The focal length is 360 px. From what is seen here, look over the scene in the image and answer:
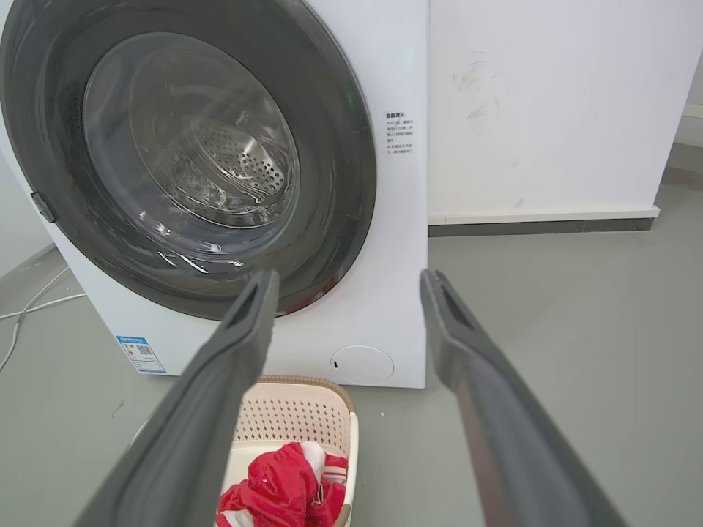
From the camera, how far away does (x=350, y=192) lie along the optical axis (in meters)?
0.426

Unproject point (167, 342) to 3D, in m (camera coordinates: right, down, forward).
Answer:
(-0.360, 0.154, 0.697)

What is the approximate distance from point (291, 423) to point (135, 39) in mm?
591

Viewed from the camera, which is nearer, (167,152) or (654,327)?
(167,152)

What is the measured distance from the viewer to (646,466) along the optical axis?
55.2 centimetres

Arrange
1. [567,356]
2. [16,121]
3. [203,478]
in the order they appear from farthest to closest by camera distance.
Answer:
[567,356]
[16,121]
[203,478]

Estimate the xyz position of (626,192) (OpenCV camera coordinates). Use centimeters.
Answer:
(76.4, -19.7, 101.2)

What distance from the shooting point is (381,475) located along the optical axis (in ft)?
1.924

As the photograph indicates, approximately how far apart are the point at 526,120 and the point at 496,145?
0.089 meters

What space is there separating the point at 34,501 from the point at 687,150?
2184 millimetres

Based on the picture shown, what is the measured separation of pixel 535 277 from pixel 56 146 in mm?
1015

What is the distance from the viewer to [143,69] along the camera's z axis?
1.408ft

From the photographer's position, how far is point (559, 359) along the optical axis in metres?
0.734

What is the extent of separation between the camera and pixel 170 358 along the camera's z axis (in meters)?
0.726

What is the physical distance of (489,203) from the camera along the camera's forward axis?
1.077m

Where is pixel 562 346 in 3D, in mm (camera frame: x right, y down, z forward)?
(435, 172, 758)

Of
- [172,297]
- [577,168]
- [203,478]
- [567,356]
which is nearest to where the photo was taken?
[203,478]

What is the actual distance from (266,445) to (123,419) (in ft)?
1.085

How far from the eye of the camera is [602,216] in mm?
1050

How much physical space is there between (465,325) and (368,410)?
25.59 inches

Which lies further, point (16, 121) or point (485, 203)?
point (485, 203)

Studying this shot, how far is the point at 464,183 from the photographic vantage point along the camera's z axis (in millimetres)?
1054

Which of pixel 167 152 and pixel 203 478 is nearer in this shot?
pixel 203 478
